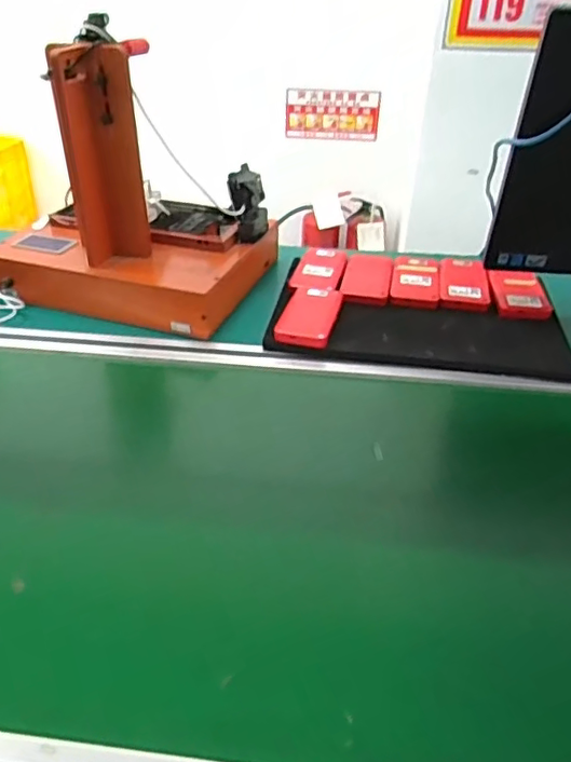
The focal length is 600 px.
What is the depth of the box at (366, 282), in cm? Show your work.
Endpoints: (370, 254), (362, 302)
Physical size ≈ 6.8 cm
Size in pixels = √((370 - 362)² + (302 - 254)²) = 49 px
Depth = focal length · physical size / size in pixels = 600 · 6.8 / 49 = 83.3 cm
